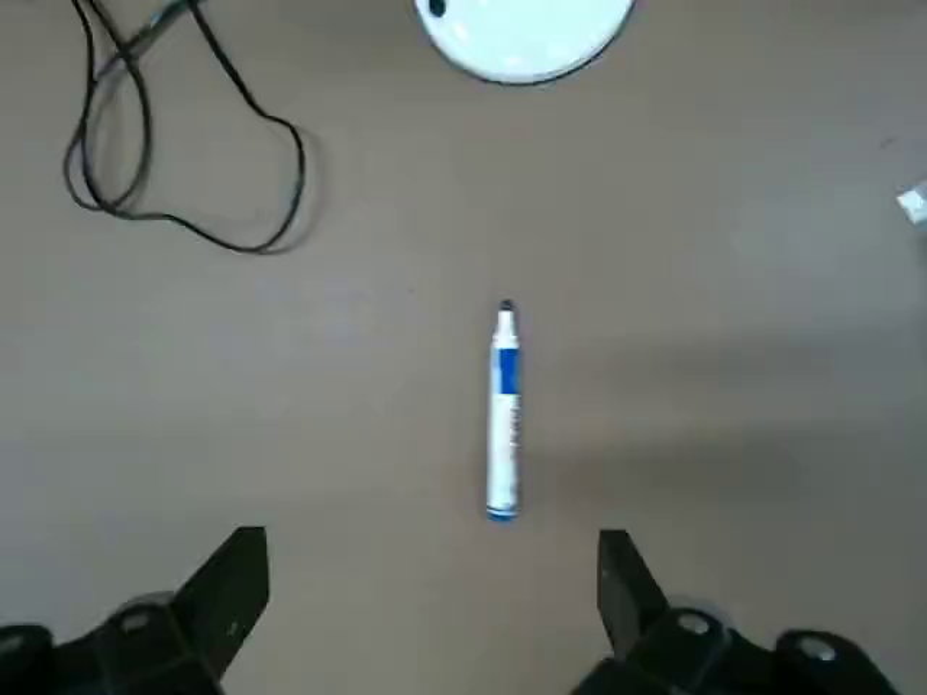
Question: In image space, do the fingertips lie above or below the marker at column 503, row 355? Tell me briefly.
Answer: The fingertips appear below the marker at column 503, row 355 in the image.

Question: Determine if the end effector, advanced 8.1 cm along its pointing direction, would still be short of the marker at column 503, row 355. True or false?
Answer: True

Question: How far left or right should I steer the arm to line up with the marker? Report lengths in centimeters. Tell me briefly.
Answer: Something like 3 cm to the right.

